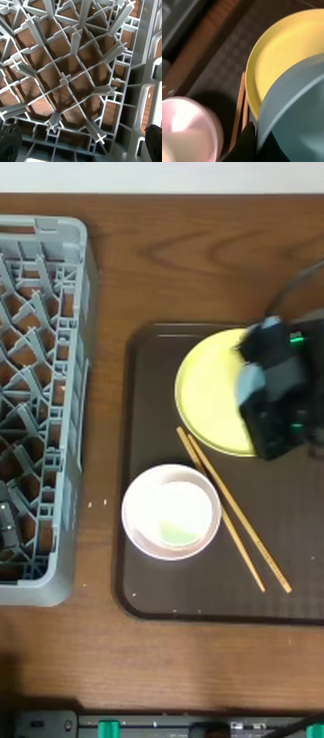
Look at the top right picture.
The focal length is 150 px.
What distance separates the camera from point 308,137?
13.3 centimetres

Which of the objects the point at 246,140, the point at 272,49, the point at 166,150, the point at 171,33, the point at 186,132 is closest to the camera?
the point at 246,140

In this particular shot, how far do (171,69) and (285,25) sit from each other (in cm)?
20.6

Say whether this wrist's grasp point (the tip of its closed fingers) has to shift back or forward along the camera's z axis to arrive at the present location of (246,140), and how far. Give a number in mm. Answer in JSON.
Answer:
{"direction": "back", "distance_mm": 24}

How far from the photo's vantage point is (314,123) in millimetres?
132

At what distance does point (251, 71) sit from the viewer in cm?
21.2

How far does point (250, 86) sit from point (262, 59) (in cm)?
4.4

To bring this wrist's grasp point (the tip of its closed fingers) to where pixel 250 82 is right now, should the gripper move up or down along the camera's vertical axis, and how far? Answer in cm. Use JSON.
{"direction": "up", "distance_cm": 3.2}

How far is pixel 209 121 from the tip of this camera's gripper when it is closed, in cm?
11.0

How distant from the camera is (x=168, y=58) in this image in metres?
0.266

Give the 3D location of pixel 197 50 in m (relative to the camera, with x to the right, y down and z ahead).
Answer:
(-0.077, -0.052, 0.257)

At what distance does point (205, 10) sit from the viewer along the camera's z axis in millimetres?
263

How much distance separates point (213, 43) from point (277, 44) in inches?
4.18

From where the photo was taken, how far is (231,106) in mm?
224

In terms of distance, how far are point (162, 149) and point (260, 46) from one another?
0.169 meters

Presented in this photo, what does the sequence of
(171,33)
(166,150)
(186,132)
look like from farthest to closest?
1. (171,33)
2. (186,132)
3. (166,150)

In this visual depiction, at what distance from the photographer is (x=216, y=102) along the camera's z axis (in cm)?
23.2

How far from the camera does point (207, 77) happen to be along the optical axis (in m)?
0.243

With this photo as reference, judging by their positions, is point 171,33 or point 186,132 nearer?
point 186,132

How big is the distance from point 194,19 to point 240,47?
3.81 inches

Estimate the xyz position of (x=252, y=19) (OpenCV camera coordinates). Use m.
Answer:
(0.015, -0.101, 0.236)

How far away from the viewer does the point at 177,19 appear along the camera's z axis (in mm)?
231

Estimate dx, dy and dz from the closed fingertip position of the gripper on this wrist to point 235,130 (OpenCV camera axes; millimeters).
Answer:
(-18, 38, 121)

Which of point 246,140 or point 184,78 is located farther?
point 184,78

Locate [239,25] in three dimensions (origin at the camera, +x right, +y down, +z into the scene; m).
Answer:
(-0.005, -0.091, 0.240)

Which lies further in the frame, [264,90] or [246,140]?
[264,90]

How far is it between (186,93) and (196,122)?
53mm
